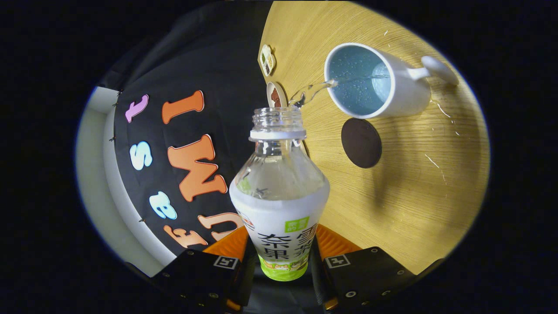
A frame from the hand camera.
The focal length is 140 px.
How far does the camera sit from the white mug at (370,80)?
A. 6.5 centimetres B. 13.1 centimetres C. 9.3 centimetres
B. 13.1 centimetres
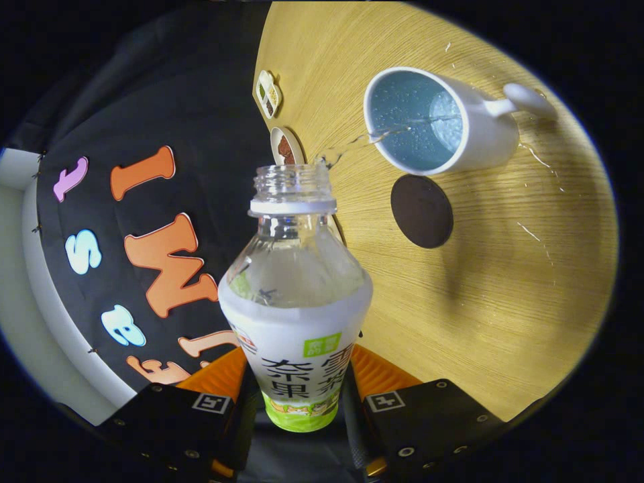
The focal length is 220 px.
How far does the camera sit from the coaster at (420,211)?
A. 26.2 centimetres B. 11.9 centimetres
A. 26.2 centimetres
